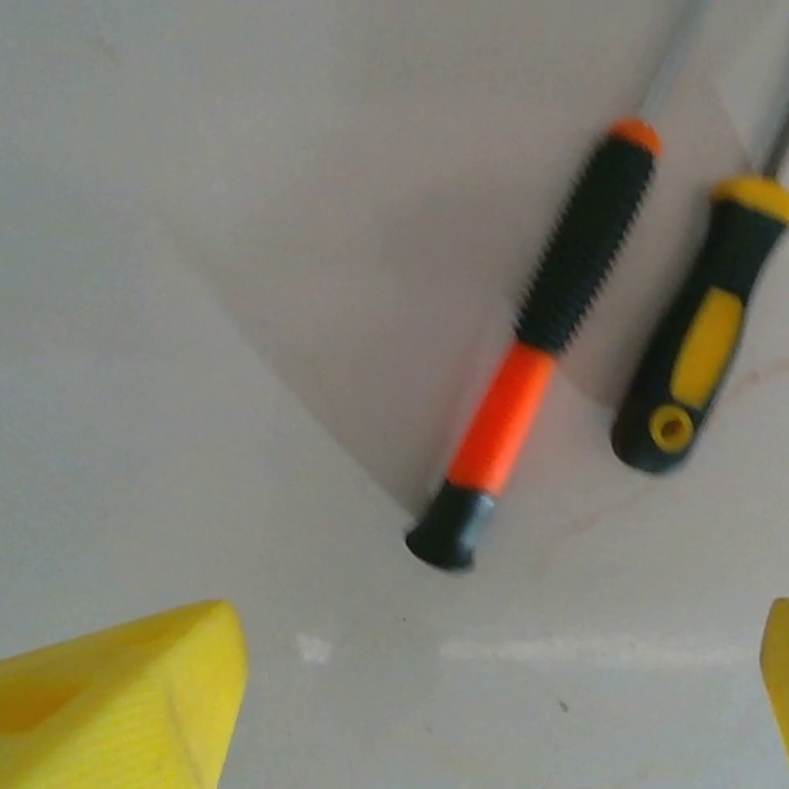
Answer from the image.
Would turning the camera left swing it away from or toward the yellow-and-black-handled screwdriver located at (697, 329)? Away from.
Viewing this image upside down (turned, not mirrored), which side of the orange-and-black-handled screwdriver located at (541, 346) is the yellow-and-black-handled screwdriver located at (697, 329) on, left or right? Left.
